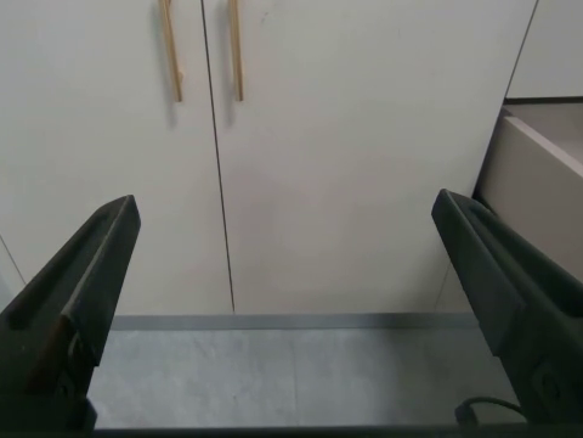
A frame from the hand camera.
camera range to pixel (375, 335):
34.9 inches.
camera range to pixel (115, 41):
19.3 inches.
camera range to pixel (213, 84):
20.9 inches.
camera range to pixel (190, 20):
19.0 inches.
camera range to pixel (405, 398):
30.8 inches.
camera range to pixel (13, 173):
23.1 inches.
